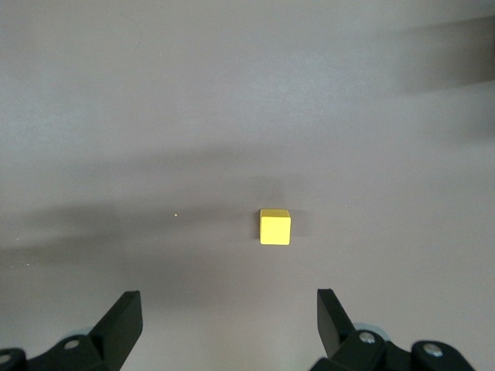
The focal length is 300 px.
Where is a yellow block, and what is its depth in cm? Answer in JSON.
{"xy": [274, 219], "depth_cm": 50.9}
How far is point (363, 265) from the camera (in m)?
0.57
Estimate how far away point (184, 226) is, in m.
0.56
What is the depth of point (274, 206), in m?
0.55
